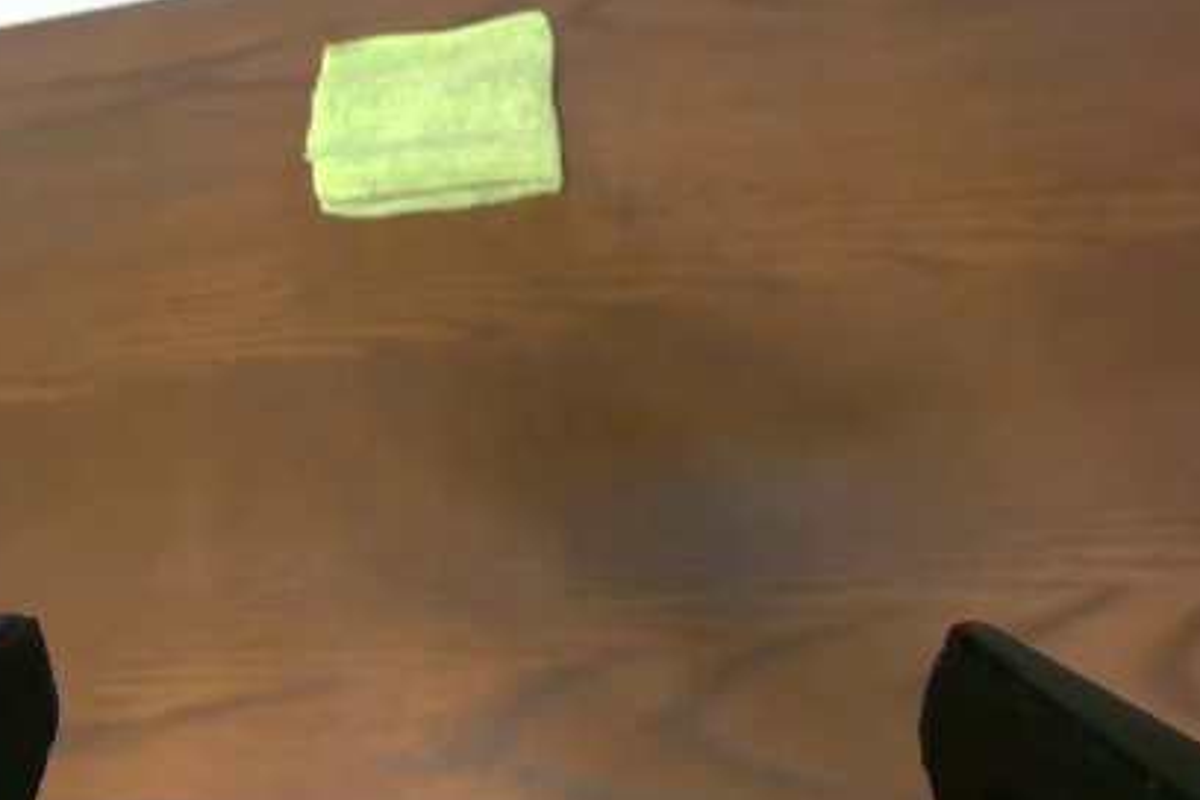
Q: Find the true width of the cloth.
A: 15.8 centimeters
